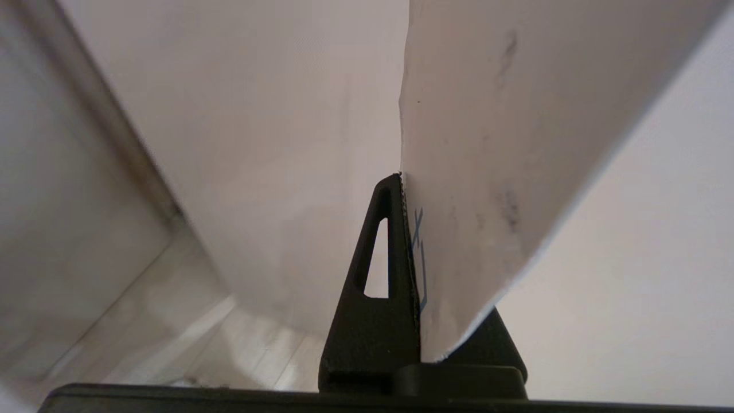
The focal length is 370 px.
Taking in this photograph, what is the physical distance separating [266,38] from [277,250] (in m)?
0.347

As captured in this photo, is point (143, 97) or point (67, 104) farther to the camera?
point (67, 104)

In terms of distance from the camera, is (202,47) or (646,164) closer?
(646,164)

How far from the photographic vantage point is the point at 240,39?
256 millimetres

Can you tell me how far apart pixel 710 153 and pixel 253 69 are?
29.6 cm

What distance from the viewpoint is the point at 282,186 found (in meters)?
0.391

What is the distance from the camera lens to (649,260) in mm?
291

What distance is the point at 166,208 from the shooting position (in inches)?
39.40

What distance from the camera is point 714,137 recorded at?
19.6 centimetres

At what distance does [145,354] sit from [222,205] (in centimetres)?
65.0

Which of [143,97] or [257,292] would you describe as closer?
[143,97]

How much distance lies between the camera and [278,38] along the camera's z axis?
244 millimetres

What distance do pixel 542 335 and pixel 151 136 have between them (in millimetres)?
534

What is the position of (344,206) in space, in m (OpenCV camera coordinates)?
(-0.023, -0.001, 0.382)

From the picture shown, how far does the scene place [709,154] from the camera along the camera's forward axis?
0.671 ft

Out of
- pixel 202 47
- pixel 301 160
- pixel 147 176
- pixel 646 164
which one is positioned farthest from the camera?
pixel 147 176

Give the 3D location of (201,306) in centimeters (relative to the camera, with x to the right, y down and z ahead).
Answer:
(-42.7, 25.4, 94.8)

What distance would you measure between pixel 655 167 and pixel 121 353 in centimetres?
109.1

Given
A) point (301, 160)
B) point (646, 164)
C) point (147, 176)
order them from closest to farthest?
point (646, 164), point (301, 160), point (147, 176)

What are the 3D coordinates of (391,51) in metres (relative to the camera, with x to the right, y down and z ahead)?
(0.015, -0.095, 0.222)

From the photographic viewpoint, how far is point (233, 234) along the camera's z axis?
1.784 feet

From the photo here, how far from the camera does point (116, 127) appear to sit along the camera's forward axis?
776mm

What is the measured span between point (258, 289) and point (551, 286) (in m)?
0.549
